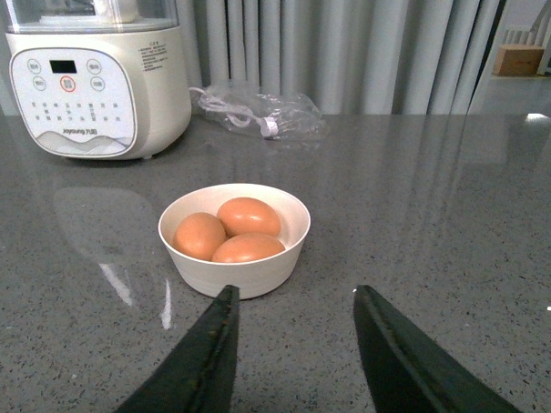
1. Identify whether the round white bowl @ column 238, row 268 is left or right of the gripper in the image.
left
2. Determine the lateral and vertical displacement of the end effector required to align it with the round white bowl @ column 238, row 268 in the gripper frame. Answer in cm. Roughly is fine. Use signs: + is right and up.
[-2, -8]
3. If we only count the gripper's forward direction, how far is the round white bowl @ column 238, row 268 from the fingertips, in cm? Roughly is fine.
12
